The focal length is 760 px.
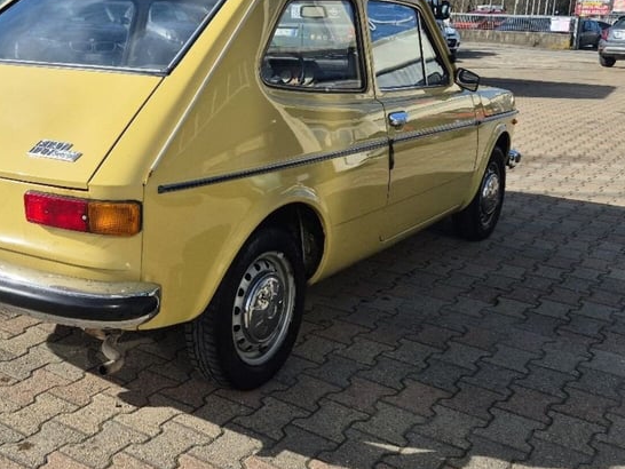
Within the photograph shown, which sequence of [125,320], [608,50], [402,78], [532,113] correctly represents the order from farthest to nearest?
[608,50], [532,113], [402,78], [125,320]

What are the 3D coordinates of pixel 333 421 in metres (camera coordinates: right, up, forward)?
(0.08, -0.75, 3.18)

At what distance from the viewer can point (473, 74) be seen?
492 centimetres

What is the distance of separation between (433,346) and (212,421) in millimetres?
1334

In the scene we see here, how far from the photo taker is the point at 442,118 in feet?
14.7

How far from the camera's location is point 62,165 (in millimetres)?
2496

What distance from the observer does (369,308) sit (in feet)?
14.3

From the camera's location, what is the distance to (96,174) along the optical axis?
243 cm

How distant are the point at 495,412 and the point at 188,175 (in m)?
1.70

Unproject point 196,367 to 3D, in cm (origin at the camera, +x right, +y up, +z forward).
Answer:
(-48, -55, 316)

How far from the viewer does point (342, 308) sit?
4.32m

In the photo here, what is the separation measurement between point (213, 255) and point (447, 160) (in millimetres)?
2258

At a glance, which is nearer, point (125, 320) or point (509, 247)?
point (125, 320)

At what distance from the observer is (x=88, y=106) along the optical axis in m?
2.68

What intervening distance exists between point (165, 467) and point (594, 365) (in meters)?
2.20

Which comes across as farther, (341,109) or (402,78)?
(402,78)

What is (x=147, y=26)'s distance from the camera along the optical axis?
3.05 m

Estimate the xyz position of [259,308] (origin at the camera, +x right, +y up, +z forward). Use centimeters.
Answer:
(-23, -31, 322)

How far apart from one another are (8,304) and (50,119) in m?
0.69

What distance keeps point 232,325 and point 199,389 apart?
16.6 inches

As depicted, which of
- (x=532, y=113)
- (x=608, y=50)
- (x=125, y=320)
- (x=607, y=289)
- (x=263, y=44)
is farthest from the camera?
(x=608, y=50)

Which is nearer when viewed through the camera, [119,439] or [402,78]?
[119,439]

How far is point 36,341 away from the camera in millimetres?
3588
